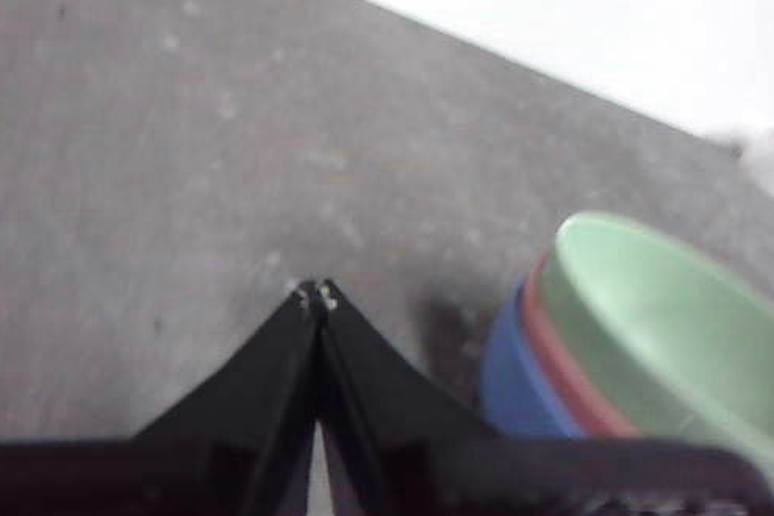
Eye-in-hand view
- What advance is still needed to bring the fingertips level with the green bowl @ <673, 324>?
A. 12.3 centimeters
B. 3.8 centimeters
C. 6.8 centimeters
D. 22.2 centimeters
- D
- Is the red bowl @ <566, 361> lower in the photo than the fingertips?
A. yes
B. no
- A
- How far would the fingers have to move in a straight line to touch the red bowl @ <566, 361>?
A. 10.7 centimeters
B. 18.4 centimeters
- B
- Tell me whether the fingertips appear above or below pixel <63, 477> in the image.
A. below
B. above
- B
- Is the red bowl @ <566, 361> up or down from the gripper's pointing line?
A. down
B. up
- A
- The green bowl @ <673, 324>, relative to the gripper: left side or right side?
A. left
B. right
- B
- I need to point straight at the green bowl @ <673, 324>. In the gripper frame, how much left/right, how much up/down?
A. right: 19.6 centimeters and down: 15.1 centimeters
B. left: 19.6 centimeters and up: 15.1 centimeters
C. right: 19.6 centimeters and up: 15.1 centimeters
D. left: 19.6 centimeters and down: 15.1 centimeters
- A
